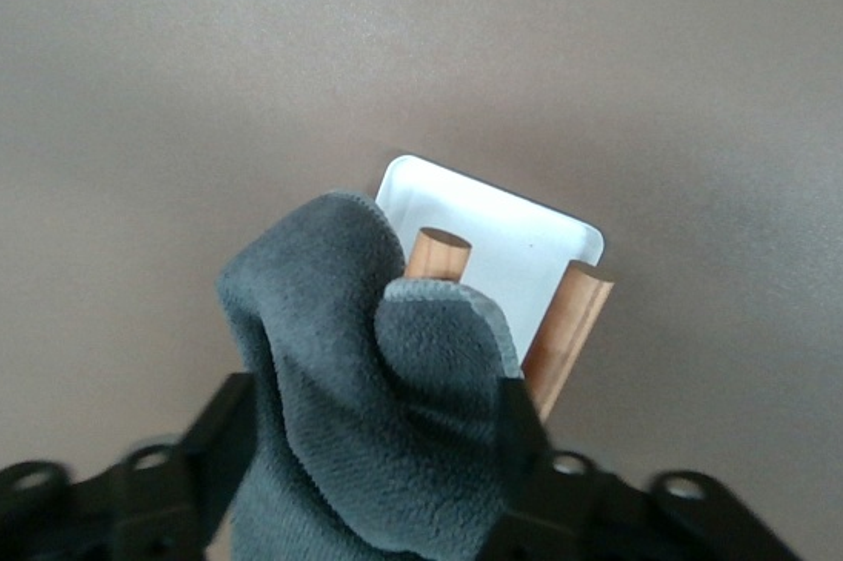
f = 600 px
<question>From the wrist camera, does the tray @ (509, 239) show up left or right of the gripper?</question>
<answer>right</answer>
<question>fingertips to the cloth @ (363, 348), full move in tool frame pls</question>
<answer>0 cm to the left, 2 cm up, 0 cm forward</answer>
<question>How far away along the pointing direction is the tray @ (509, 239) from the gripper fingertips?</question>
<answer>12 cm</answer>
